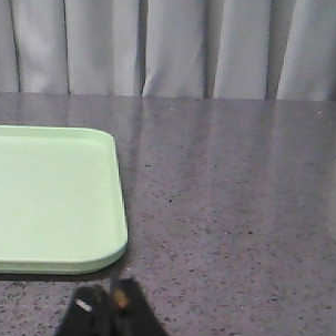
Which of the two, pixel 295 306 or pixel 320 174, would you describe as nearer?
pixel 295 306

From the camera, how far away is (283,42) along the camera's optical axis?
755 millimetres

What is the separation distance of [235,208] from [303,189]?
7.9 centimetres

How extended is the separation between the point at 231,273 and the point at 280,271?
30 mm

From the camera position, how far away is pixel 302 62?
76.3cm

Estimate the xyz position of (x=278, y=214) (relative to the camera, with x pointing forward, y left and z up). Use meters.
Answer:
(0.415, -0.080, -0.034)

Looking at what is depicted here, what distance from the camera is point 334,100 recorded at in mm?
789

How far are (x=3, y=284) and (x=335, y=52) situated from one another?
1.988 feet

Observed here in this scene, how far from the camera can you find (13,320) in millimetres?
265

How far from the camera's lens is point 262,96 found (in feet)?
2.530

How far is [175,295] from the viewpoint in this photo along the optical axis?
0.986ft

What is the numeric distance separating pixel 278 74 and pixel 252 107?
0.080m

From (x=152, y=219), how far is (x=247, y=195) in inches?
3.74

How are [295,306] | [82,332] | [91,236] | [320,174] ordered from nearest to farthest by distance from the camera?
1. [82,332]
2. [295,306]
3. [91,236]
4. [320,174]

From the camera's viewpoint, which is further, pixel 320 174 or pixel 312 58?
pixel 312 58

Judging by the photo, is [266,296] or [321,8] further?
[321,8]

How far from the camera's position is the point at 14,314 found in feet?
0.884

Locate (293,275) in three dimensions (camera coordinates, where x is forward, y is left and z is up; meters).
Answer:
(0.333, -0.073, -0.063)

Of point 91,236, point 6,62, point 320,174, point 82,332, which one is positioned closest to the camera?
point 82,332

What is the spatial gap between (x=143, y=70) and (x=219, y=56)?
10.3cm

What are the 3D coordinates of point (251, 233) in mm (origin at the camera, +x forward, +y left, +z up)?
(381, -56, -44)

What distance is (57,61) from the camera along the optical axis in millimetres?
724

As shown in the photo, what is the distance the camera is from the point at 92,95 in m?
0.728
